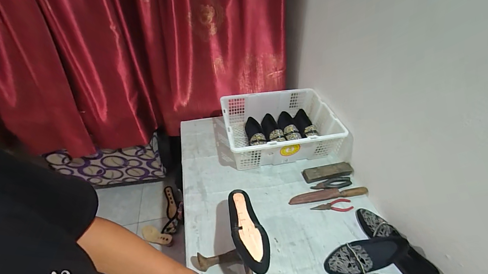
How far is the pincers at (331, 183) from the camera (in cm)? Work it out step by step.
Opposite edges: (310, 187), (351, 181)
Actual size across the line of sight ~ 16.8 cm
Apparent size = sqrt((351 - 310)**2 + (187 - 181)**2) = 41 px
Focal length ~ 210 px
Distance = focal length * actual size / apparent size = 210 * 16.8 / 41 = 86.0 cm
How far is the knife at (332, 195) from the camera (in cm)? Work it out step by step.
Opposite edges: (289, 200), (367, 189)
Actual size across the line of sight ~ 30.1 cm
Apparent size = sqrt((367 - 289)**2 + (200 - 189)**2) = 79 px
Distance = focal length * actual size / apparent size = 210 * 30.1 / 79 = 80.0 cm
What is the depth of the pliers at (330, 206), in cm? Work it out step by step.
Opposite edges: (311, 208), (353, 208)
Actual size across the line of sight ~ 15.9 cm
Apparent size = 353 - 311 = 42 px
Distance = focal length * actual size / apparent size = 210 * 15.9 / 42 = 79.5 cm
